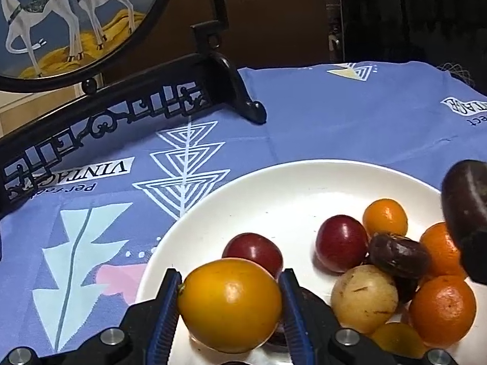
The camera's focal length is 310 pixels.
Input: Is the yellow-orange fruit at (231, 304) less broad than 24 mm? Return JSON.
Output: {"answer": false}
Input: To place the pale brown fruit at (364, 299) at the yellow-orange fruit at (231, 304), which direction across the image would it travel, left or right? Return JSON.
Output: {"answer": "left"}
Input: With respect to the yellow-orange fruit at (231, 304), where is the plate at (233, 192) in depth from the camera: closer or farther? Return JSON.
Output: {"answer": "farther"}
